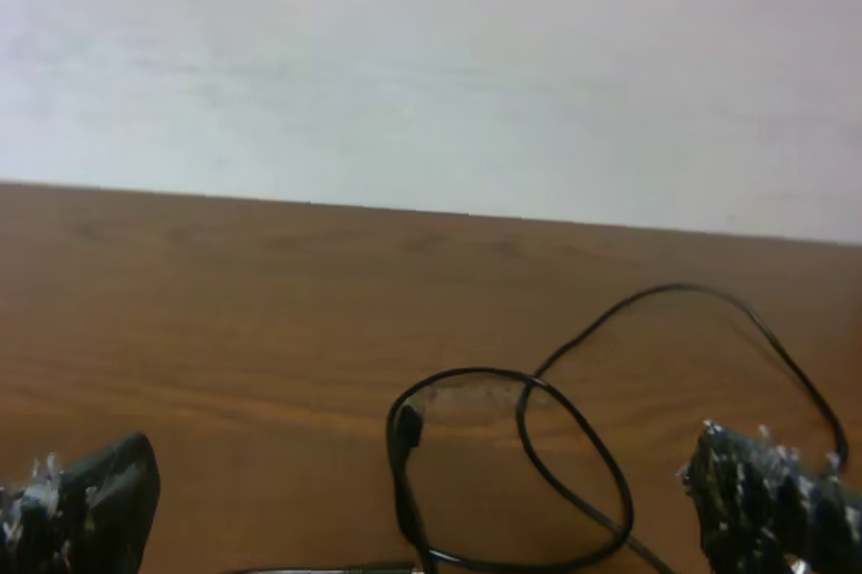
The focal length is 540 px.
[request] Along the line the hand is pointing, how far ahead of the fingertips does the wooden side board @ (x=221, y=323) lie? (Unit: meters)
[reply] 0.291 meters
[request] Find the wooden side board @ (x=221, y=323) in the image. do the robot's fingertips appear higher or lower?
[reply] lower
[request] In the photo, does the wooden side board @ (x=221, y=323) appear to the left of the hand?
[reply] yep
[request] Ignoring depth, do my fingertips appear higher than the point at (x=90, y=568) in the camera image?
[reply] yep
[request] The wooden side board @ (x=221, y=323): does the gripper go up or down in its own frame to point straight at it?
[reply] down
